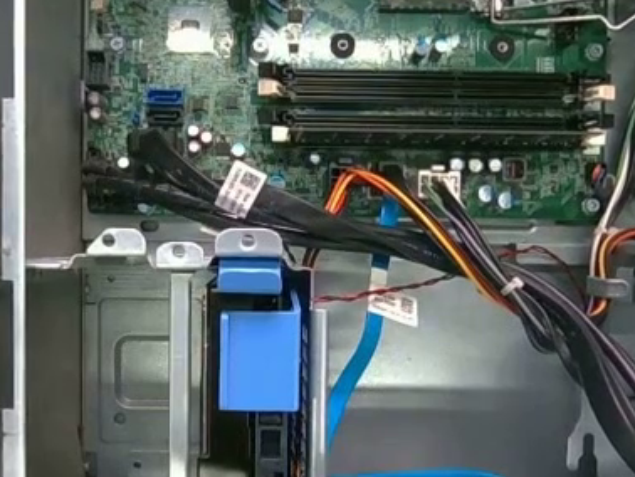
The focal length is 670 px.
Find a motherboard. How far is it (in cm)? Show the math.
Location: (293, 19)
Opposite edges: (90, 28), (607, 41)
Span in pixels = sqrt((607 - 90)^2 + (41 - 28)^2) = 517 px
Real span ≈ 24.4 cm
Distance = focal length * real span / span in pixels = 670 * 24.4 / 517 = 31.6 cm
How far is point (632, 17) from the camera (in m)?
0.29
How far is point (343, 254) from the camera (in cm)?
30.2
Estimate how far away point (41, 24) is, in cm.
23.5
